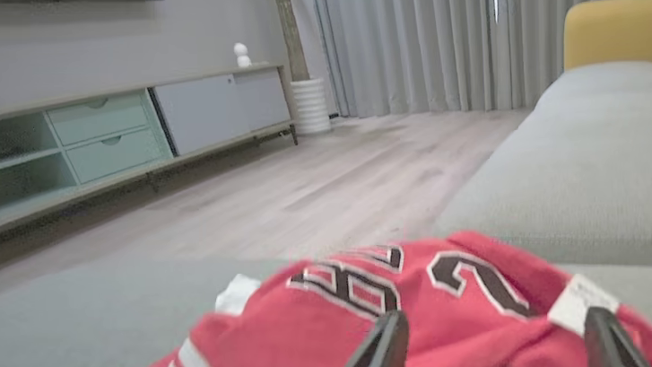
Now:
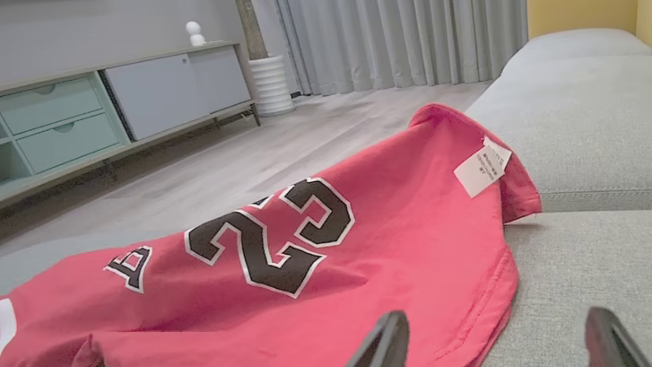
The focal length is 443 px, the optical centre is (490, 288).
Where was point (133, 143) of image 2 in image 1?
[176, 157]
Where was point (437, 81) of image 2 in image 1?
[470, 107]
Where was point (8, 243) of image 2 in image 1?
[50, 249]
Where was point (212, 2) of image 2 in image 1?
[260, 25]
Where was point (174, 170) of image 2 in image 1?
[213, 184]
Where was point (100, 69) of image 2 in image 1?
[150, 86]
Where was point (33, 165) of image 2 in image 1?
[80, 175]
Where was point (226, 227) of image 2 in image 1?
moved
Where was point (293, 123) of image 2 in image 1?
[329, 143]
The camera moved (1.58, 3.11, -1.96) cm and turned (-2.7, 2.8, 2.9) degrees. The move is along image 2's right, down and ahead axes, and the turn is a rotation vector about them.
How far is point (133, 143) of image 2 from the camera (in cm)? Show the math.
Same point in image 1: (176, 157)
Lens distortion: too large to triangulate
Depth by eye: about 198.6 cm
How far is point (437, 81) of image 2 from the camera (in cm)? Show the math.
Same point in image 1: (470, 107)
Lens distortion: small
Without the rotation = (470, 107) rotated by (2.7, -2.8, -2.9) degrees = (438, 83)
Shift in y = 83 - 81 = 2 px, too small to triangulate
Depth by eye: about 351.1 cm
